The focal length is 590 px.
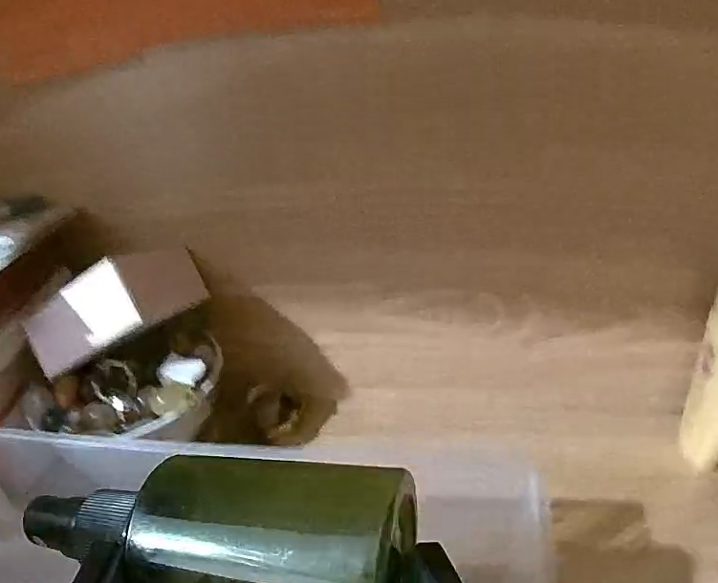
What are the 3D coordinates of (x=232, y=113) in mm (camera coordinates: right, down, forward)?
(-60, -91, 283)

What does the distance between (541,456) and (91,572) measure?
0.257 m

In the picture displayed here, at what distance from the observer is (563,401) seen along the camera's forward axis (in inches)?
12.88

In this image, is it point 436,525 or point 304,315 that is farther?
point 304,315

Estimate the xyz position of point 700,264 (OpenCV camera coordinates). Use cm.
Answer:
(18.3, -2.3, 27.9)

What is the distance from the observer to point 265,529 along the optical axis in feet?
0.325

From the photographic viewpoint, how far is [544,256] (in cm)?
29.5

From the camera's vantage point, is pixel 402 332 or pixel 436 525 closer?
pixel 436 525

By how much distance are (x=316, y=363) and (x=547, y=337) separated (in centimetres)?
13.2

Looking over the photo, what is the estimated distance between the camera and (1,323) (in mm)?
255

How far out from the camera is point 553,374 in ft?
1.055

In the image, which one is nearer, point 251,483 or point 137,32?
point 251,483

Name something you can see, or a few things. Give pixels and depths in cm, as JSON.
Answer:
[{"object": "dark green bottle", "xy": [272, 540], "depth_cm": 9.7}]

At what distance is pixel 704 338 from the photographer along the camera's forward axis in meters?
0.271

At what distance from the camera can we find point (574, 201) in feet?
0.916

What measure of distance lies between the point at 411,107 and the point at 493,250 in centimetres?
8.2

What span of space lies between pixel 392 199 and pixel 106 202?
15.8cm

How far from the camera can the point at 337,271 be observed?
31.5 cm
